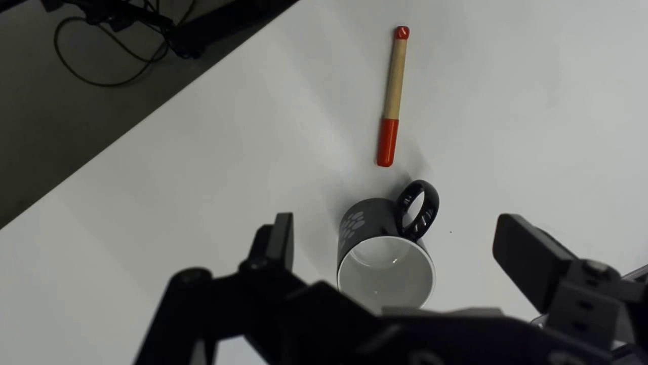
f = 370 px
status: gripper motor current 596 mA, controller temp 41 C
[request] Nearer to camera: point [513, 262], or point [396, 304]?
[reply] point [513, 262]
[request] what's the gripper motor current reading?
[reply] The gripper motor current is 596 mA.
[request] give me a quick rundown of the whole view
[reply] A dark mug with a white interior is on a white surface between black gripper fingers, with a red and tan pen-like stick lying near its handle. At the upper left, past the edge of the surface, there's a darker area with a thin black cable and some black equipment.
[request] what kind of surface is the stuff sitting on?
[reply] It's a plain, smooth white surface, likely a tabletop.
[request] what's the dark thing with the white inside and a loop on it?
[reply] That's a mug, dark on the outside with a black handle.
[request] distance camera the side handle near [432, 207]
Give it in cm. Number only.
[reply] 34.8
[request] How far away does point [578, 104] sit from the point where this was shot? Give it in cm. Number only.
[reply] 37.7
